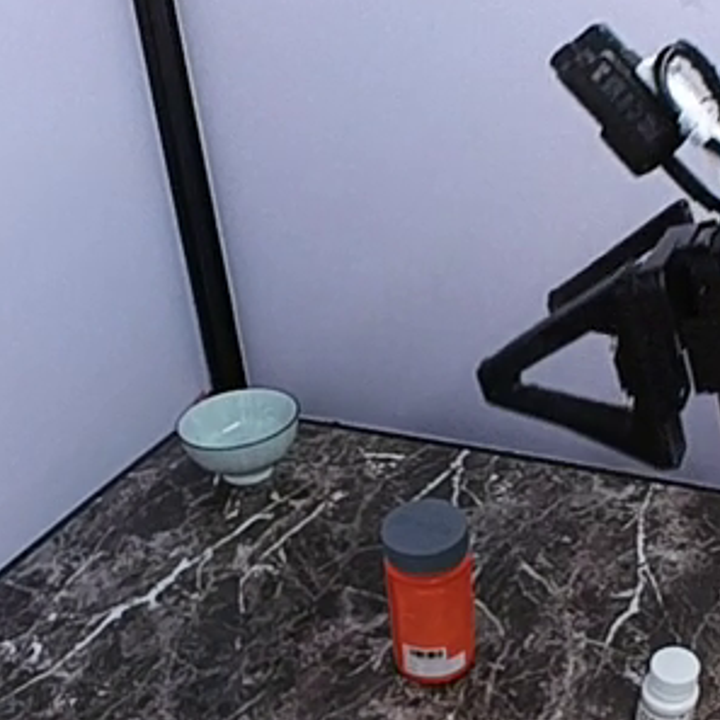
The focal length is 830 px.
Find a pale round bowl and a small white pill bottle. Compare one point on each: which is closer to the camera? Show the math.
Pale round bowl: pixel (238, 432), depth ≈ 77.0 cm
Small white pill bottle: pixel (670, 694), depth ≈ 40.9 cm
Compare the depths: 40.9 < 77.0
Closer: small white pill bottle
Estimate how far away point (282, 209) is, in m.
0.816
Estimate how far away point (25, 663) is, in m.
0.590
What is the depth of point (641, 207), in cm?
61.4
